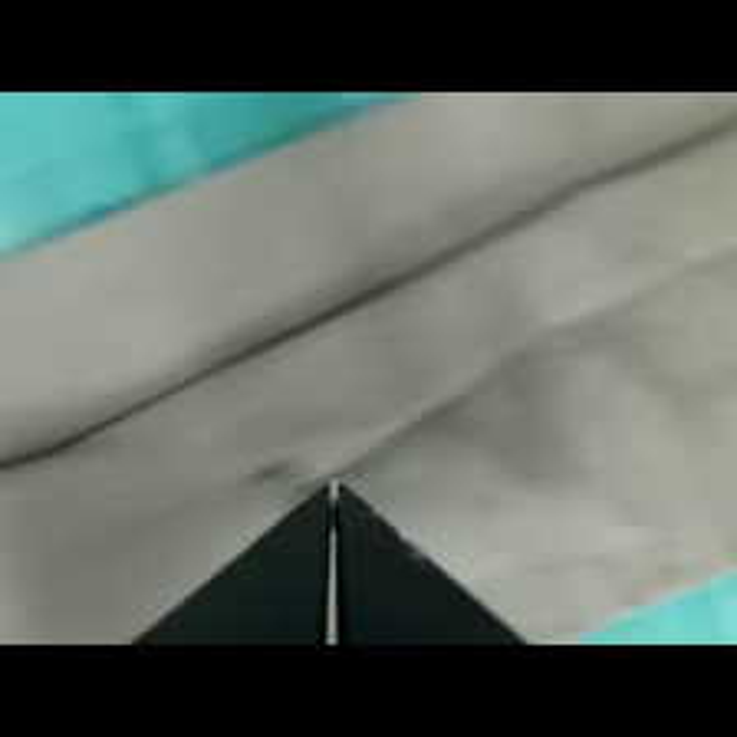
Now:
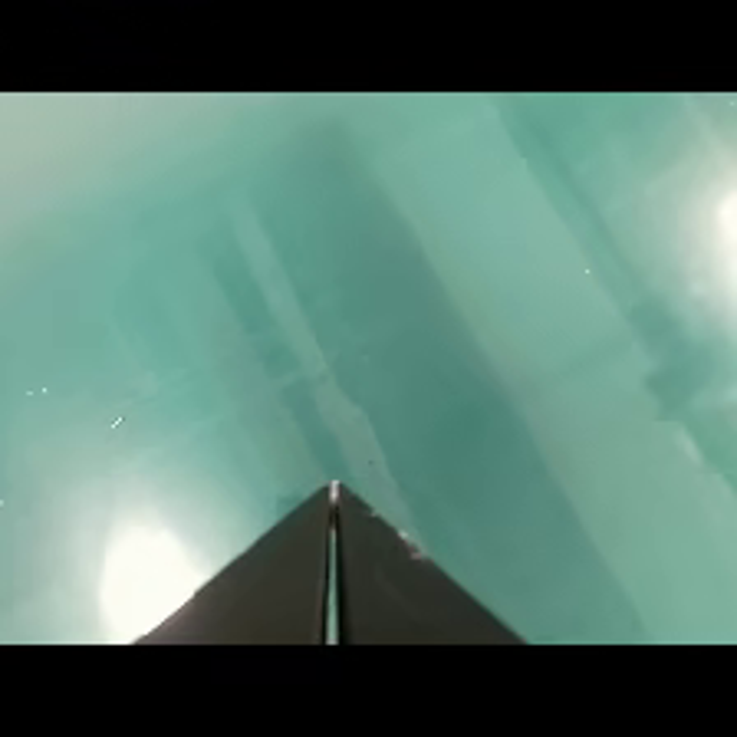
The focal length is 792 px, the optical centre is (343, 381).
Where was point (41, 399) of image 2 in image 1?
out of view
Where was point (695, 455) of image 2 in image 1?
out of view
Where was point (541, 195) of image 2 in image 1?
out of view
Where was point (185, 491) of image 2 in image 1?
out of view
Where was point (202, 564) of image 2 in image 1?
out of view
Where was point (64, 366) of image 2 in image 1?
out of view
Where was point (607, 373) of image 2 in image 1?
[642, 352]
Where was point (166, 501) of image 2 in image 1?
out of view
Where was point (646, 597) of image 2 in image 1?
out of view
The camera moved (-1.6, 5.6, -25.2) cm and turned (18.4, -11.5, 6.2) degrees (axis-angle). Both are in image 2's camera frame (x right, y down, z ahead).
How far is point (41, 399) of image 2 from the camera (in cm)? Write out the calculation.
In image 1: out of view, so can't triangulate
Depth by eye ≈ 44.1 cm
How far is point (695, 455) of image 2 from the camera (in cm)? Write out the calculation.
In image 1: out of view, so can't triangulate
Depth by eye ≈ 45.1 cm
